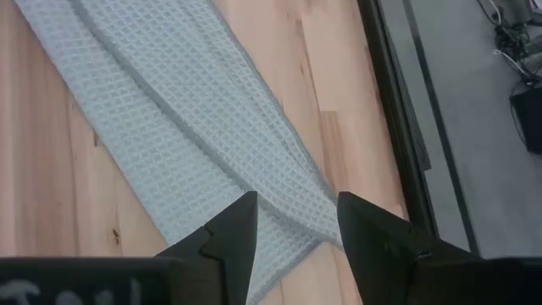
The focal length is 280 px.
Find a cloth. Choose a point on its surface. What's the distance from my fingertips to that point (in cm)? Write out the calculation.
Where the fingertips would meet: at (298, 200), depth ~ 10.9 cm
Cloth: at (172, 93), depth ~ 24.1 cm
Forward = object depth - fingertip depth = 24.1 - 10.9 = 13.2 cm
Right of the fingertips ~ -9.8 cm
Down from the fingertips ~ -7.2 cm
Distance = sqrt(forward**2 + right**2 + down**2) = sqrt(13.2**2 + (-9.8)**2 + (-7.2)**2) = 17.9 cm
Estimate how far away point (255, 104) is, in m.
0.272
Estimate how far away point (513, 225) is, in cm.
181.6
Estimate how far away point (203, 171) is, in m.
0.239
